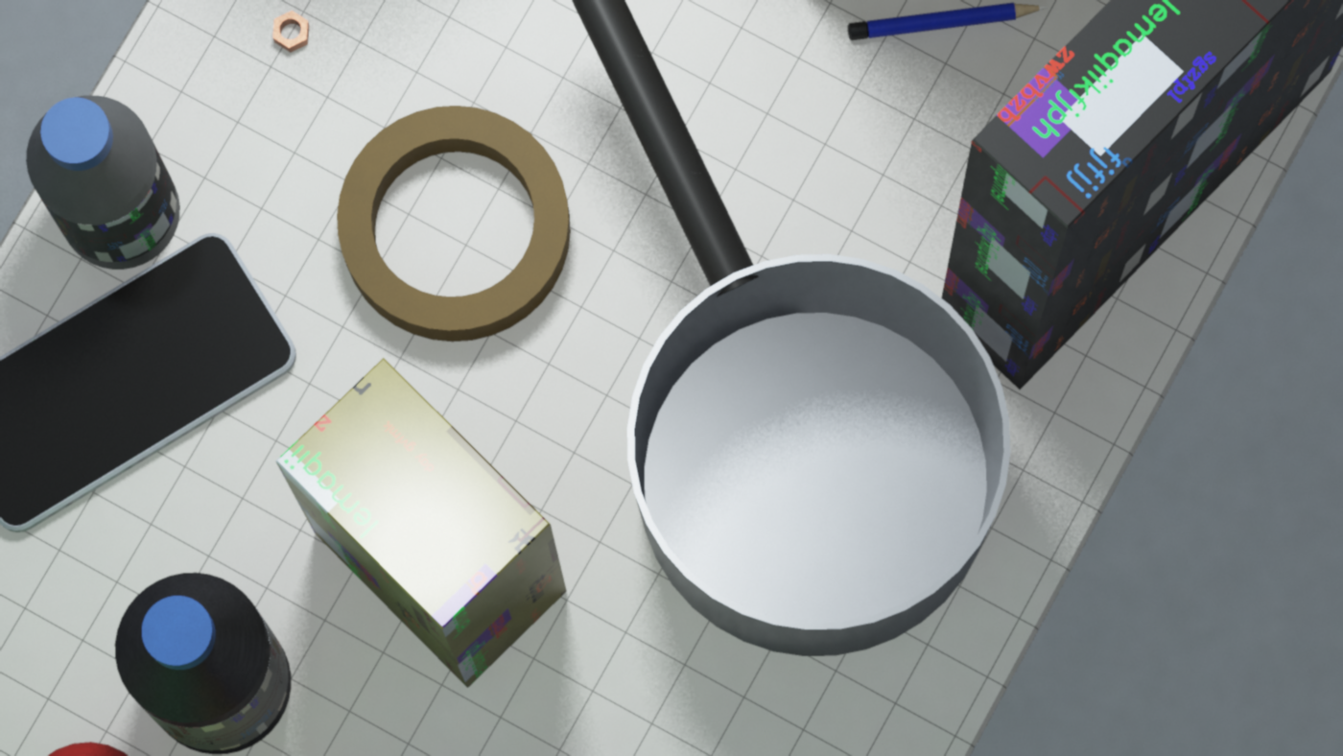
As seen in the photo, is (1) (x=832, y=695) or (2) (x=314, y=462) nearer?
(2) (x=314, y=462)

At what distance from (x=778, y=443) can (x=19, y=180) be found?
1086 millimetres

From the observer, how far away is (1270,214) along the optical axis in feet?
9.663

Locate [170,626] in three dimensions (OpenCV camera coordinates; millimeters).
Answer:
(-214, 106, 1847)

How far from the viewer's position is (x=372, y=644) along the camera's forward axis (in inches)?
78.74

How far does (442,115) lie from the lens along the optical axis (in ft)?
6.656

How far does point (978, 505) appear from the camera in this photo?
6.579 feet

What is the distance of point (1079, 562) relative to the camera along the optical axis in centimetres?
289.6

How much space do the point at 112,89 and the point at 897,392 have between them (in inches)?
15.74

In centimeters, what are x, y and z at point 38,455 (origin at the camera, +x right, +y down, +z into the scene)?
(-29.4, 3.6, 201.3)

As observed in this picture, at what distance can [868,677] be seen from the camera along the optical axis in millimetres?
1993

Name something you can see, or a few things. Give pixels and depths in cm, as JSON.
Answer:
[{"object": "pen", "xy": [939, 20], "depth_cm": 205.1}]

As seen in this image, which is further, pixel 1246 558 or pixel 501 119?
pixel 1246 558

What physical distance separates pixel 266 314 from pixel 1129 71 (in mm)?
482

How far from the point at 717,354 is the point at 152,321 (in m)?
0.265

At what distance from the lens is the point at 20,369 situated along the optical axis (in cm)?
202.2

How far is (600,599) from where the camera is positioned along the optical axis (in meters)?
2.003

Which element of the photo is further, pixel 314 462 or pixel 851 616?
pixel 851 616
